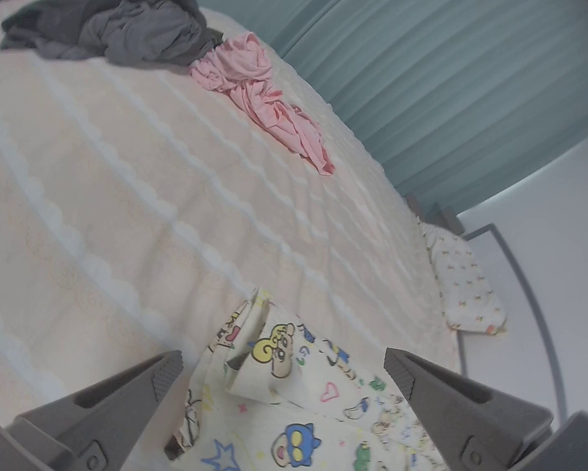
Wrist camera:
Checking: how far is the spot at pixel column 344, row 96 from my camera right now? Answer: 121.1 centimetres.
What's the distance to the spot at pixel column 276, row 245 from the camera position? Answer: 24.8 centimetres.
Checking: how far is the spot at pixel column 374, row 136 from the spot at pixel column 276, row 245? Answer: 137.4 centimetres.
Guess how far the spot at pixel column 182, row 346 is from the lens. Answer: 13.1 centimetres.
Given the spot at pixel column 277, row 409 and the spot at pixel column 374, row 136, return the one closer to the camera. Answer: The spot at pixel column 277, row 409.
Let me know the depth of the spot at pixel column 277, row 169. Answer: 33.6 centimetres.
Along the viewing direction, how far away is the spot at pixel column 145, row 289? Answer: 13.1 centimetres.
